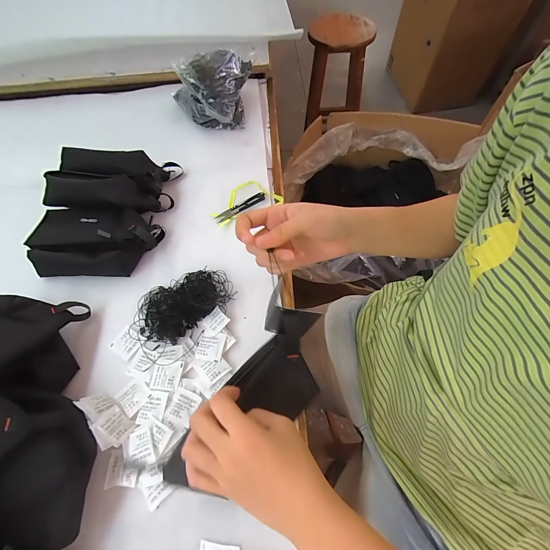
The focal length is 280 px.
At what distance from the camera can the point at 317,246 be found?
0.287 meters

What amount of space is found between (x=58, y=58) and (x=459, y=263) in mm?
1034

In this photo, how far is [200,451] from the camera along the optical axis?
237mm

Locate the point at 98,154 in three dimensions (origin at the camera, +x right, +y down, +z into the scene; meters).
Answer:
(-0.323, -0.220, 0.512)

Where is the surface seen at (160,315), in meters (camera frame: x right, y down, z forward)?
(-0.154, 0.054, 0.377)

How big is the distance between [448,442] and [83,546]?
415 millimetres

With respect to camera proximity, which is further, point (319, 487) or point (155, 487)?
point (155, 487)

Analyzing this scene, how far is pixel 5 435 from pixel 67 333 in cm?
15.8

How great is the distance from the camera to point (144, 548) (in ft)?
0.996

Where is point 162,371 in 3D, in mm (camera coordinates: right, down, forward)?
(-155, 133, 387)

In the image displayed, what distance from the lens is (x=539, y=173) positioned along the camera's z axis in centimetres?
19.7

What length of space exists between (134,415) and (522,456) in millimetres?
415

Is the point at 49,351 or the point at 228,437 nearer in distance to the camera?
the point at 228,437

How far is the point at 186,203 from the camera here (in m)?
0.545

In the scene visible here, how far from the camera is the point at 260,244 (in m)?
0.259

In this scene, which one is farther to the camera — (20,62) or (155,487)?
(20,62)

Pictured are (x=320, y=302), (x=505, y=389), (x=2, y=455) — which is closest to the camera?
(x=505, y=389)

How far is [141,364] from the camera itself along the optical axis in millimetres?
399

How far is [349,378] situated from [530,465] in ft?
0.774

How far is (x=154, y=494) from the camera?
32.4 cm

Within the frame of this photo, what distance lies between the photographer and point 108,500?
0.333 meters

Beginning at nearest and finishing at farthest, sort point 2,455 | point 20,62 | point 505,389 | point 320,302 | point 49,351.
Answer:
point 505,389 < point 2,455 < point 49,351 < point 320,302 < point 20,62
